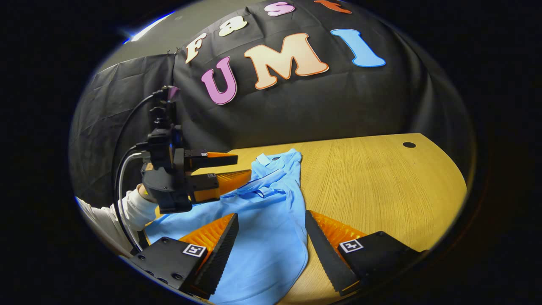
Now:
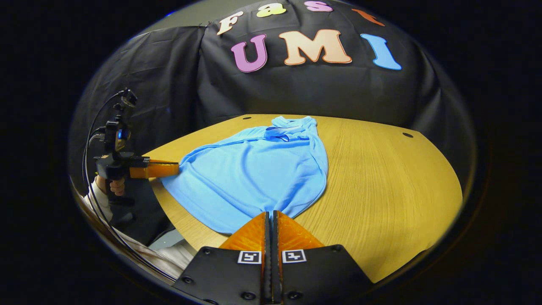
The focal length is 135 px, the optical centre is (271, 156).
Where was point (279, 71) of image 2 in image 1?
[252, 98]
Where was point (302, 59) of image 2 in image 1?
[273, 79]
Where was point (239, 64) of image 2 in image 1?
[212, 95]
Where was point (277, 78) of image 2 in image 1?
[253, 107]
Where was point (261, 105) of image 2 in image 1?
[244, 139]
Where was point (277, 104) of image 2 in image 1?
[260, 135]
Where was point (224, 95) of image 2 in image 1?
[207, 132]
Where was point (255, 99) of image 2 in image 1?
[237, 133]
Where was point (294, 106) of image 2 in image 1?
[277, 135]
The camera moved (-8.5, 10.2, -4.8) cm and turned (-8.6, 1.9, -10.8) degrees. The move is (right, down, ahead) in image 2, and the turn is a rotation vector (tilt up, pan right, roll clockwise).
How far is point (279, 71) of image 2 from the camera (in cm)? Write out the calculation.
Same point in image 1: (252, 98)
Lens distortion: too large to triangulate
Depth ≈ 61.8 cm
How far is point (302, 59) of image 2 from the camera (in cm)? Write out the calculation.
Same point in image 1: (273, 79)
Lens distortion: too large to triangulate
Depth ≈ 52.3 cm
